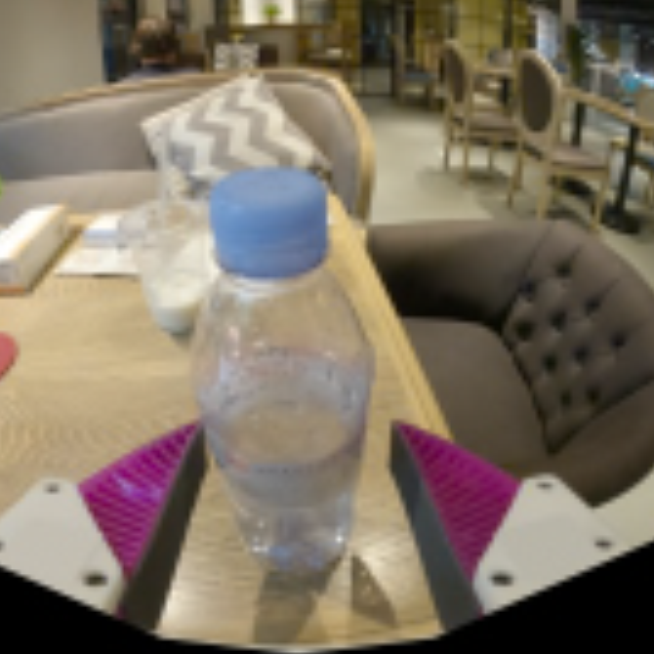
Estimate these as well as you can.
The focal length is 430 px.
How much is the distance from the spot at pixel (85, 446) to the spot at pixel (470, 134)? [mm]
2937 mm.

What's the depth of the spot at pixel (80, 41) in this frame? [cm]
230.1 cm.

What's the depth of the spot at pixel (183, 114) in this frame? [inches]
47.6 in.

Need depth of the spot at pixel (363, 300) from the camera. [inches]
17.7 in.

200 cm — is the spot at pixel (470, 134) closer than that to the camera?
No.

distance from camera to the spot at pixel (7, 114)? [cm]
124.0 cm.

